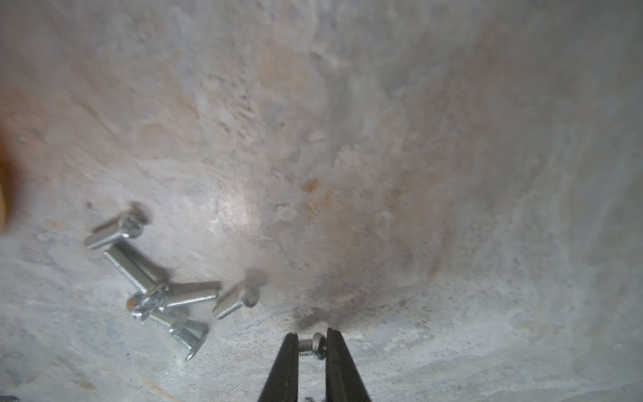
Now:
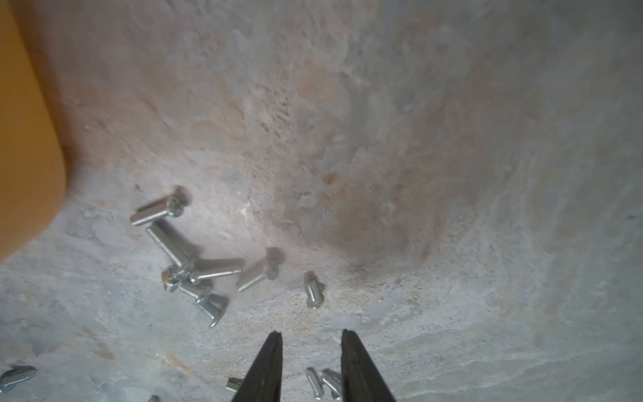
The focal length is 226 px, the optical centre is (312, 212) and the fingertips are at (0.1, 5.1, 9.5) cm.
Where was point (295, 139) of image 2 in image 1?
[264, 140]
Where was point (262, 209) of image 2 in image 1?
[233, 225]
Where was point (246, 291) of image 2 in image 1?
[226, 317]
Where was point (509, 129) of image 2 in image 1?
[534, 113]
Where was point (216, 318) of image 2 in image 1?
[194, 349]
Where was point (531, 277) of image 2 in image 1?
[569, 294]
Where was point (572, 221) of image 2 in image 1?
[621, 226]
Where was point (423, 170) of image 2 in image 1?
[424, 170]
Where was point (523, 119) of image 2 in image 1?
[553, 100]
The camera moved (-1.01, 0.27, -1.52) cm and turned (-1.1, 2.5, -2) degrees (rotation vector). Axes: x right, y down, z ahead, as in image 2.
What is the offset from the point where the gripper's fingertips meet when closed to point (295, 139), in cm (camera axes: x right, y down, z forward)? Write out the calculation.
Match in image 1: (264, 140)
Lens distortion: small
Corrected for the turn = (264, 140) rotated by (1.1, -2.5, 2) degrees = (256, 133)
Parallax in x = 256 - 295 = -39 px
Pixels from centre = 256 - 312 = -56 px
Depth = (focal length * move right - pixels from centre * move ahead) / parallax = (226 * (-1.01) - (-56) * (-1.52)) / (-39) = (-228.26 - 85.12) / (-39) = -313.38 / (-39) = 8.0 cm
Right of the camera ~ -0.6 cm
Down from the camera ~ -2.4 cm
Offset = (right, down, depth) - fingertips = (-0.6, -2.4, 8.0) - (0.1, 5.1, 9.5) = (-0.7, -7.5, -1.5) cm
Between the fingers? no
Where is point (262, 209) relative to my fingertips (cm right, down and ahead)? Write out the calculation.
Match in image 1: (233, 225)
Lens distortion: small
Corrected for the turn = (233, 225) rotated by (1.1, -2.5, 2) degrees = (221, 218)
Parallax in x = 221 - 262 = -41 px
Pixels from centre = 221 - 312 = -91 px
Depth = (focal length * move right - pixels from centre * move ahead) / parallax = (226 * (-1.01) - (-91) * (-1.52)) / (-41) = (-228.26 - 138.32) / (-41) = -366.58 / (-41) = 8.9 cm
Right of the camera = (x - centre x) * depth / focal length = (262 - 312) * 8.9 / 226 = -2.0 cm
Down from the camera = (y - centre y) * depth / focal length = (209 - 212) * 8.9 / 226 = -0.1 cm
Offset = (right, down, depth) - fingertips = (-2.0, -0.1, 8.9) - (0.1, 5.1, 9.5) = (-2.1, -5.2, -0.6) cm
Between the fingers? no
